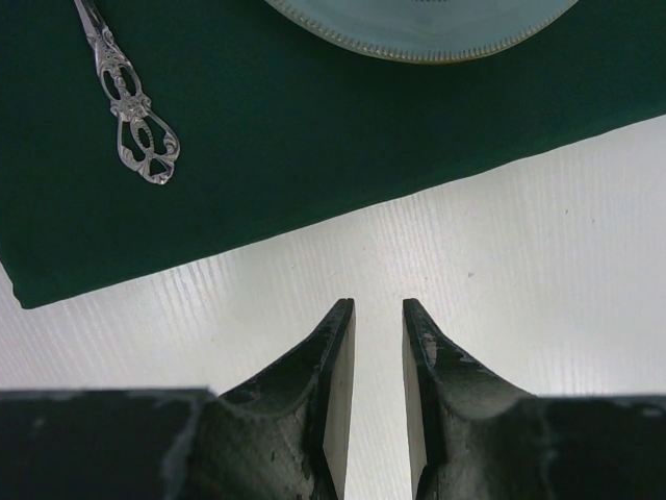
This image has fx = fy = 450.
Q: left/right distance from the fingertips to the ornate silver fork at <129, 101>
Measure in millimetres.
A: Probably 107 millimetres to the left.
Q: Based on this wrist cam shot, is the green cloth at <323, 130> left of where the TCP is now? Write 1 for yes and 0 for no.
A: 1
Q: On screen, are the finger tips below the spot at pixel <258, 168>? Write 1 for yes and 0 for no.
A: 1.
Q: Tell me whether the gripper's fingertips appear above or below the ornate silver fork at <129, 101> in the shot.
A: In the shot, the gripper's fingertips are below the ornate silver fork at <129, 101>.
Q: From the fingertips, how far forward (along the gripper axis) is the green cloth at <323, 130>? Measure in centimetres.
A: 10.2 centimetres more.
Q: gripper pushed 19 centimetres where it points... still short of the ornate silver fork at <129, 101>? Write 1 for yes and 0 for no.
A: 0
